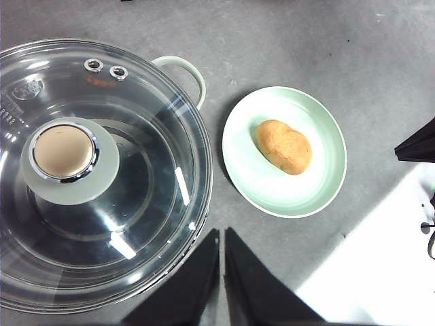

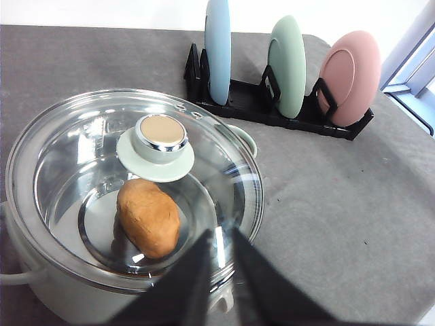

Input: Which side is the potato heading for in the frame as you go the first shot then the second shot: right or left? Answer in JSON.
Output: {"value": "left"}
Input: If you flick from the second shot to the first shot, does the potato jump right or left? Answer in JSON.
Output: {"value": "right"}
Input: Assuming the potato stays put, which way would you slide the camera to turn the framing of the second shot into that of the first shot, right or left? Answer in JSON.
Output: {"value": "left"}
